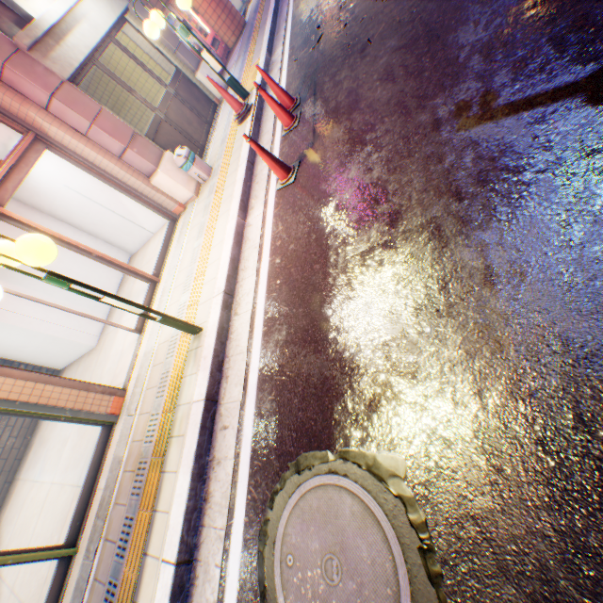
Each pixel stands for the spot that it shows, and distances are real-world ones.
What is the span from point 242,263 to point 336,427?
2.77 meters

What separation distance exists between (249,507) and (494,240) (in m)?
2.83

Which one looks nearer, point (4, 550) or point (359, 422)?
point (359, 422)

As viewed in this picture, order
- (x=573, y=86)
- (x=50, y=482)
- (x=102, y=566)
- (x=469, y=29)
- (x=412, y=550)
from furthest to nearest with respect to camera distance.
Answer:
(x=50, y=482)
(x=102, y=566)
(x=469, y=29)
(x=573, y=86)
(x=412, y=550)

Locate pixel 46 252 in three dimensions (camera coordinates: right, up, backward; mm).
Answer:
(-2146, 409, -2539)

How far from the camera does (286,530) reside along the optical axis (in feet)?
7.34

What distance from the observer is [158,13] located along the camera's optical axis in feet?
18.5

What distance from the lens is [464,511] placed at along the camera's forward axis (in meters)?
1.59

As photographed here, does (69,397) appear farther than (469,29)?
Yes

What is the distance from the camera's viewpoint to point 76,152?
5.47 meters

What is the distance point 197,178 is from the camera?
6.41m

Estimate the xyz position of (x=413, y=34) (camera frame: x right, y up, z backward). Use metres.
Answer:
(1.37, 3.28, -3.71)

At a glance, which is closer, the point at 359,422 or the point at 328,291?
the point at 359,422

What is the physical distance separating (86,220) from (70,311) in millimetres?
3890

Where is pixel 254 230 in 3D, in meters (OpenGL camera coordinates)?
(-0.69, 1.06, -4.49)

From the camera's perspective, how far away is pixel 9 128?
5.48 m

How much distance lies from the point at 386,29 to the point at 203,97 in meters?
5.73

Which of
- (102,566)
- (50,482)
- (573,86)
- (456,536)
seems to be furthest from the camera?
(50,482)

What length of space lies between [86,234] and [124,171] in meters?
3.10

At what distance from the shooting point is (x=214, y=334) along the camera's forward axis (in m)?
3.69

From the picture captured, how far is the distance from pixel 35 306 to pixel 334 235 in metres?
7.05

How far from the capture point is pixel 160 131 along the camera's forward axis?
6582 millimetres

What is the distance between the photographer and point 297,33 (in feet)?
23.0
